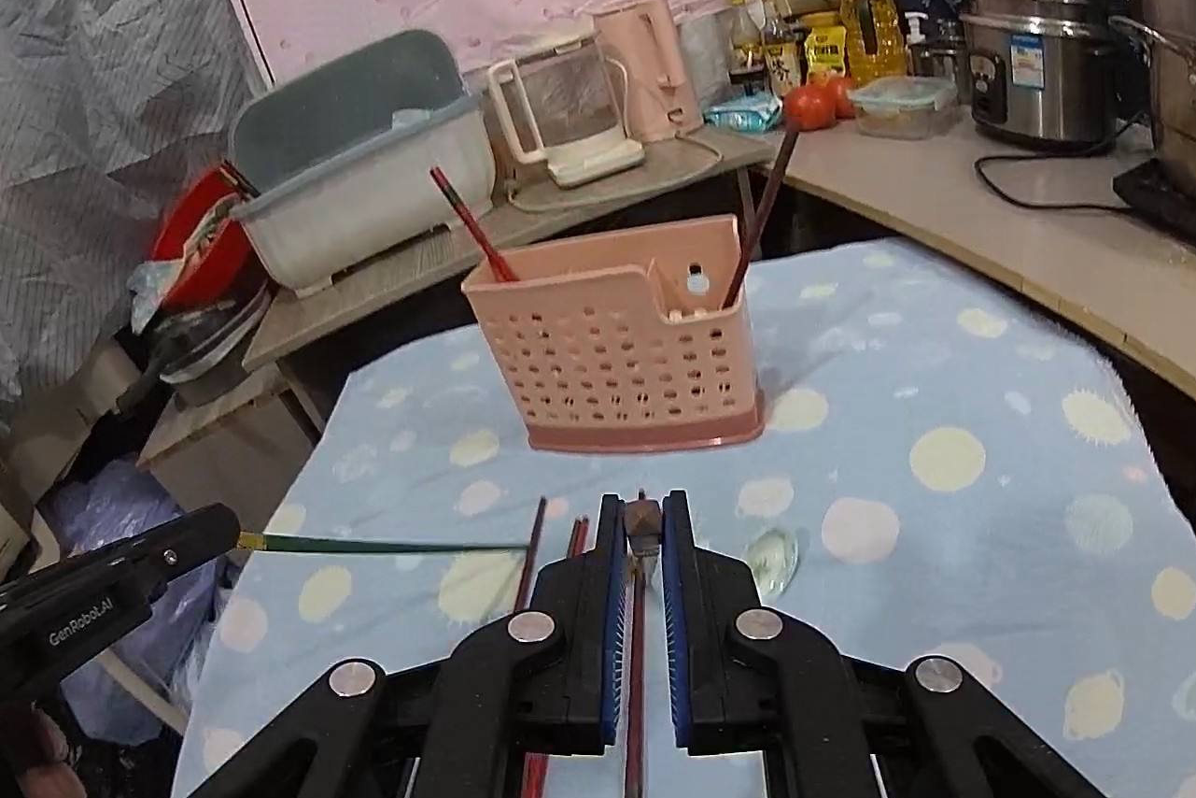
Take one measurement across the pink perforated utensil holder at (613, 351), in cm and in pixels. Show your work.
Real size ≈ 15.9 cm
Opposite edges: (600, 234), (632, 452)
Size in the image = √((632 - 600)² + (452 - 234)²) = 220 px
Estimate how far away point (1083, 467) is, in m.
0.296
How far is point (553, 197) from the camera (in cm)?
80.5
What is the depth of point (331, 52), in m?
0.792
